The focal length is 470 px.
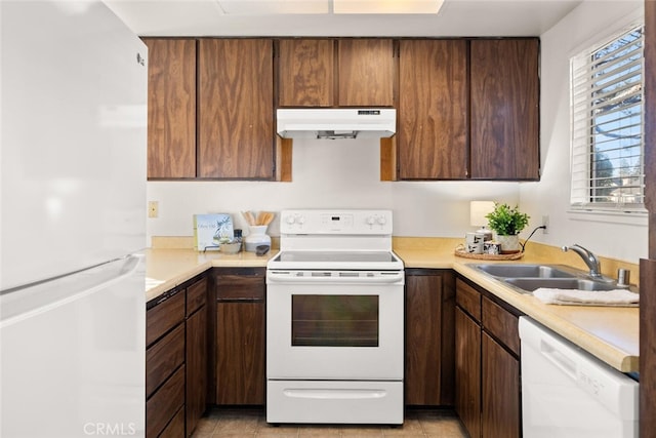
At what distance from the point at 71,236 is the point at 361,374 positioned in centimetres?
195

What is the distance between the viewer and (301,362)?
249cm

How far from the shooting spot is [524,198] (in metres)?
3.03

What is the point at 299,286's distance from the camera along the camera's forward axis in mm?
2498

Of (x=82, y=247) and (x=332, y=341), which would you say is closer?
(x=82, y=247)

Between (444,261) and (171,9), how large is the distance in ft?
6.53

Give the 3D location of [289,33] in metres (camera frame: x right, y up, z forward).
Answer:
(-0.23, 1.10, 2.76)

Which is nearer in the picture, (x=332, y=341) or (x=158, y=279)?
(x=158, y=279)

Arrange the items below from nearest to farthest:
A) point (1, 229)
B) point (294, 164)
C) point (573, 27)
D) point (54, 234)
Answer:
1. point (1, 229)
2. point (54, 234)
3. point (573, 27)
4. point (294, 164)

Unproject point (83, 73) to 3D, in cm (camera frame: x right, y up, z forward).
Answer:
(-45, 27, 86)

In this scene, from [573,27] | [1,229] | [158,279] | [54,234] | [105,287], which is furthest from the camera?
[573,27]

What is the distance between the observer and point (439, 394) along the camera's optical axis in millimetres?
2574

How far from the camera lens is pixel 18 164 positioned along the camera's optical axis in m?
0.69

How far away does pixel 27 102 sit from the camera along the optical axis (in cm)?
71

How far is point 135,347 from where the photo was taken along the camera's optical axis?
1131 mm

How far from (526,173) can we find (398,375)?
1420mm

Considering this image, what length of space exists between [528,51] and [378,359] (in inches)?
79.4

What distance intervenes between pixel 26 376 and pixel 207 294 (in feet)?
6.09

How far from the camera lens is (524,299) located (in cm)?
160

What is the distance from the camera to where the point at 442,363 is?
8.45 ft

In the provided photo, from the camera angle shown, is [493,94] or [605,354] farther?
[493,94]

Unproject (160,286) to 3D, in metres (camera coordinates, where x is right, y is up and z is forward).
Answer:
(-0.63, -0.25, 1.75)

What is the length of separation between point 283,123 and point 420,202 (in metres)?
1.08
